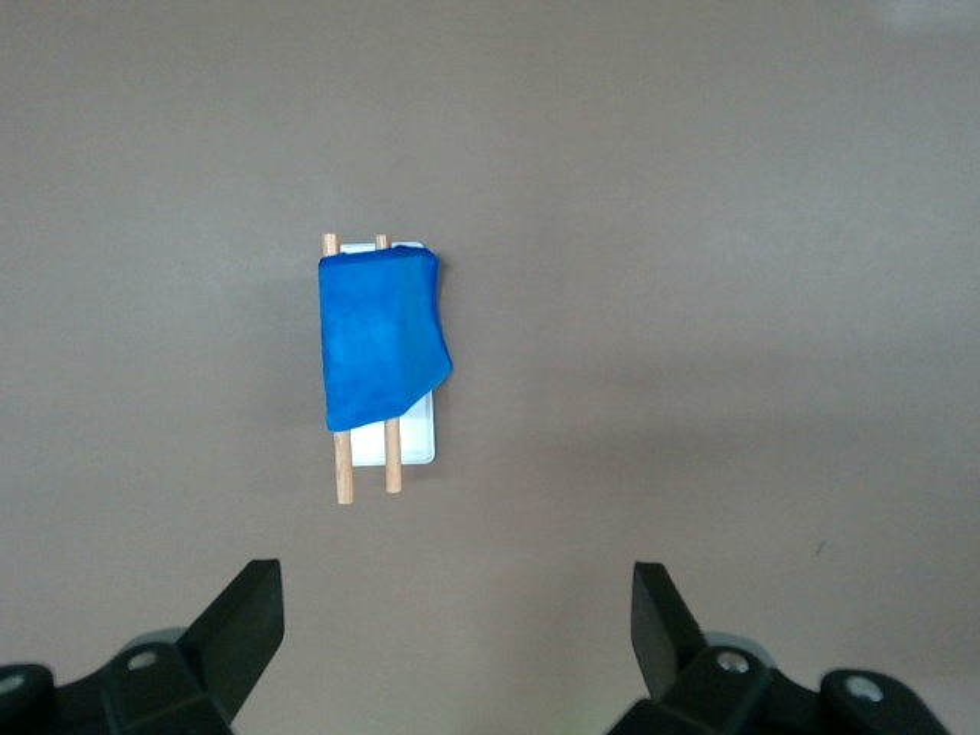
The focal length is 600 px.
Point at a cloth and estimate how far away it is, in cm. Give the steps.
Pixel: (386, 356)
Endpoints: (379, 249), (390, 417)
Size in pixels = √((390 − 379)² + (417 − 249)²) = 168 px
Actual size ≈ 15.3 cm
Distance = focal length × actual size / size in pixels = 600 × 15.3 / 168 = 54.6 cm
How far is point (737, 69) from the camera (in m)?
0.629
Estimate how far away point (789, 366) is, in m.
0.664
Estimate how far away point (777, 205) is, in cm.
64.5
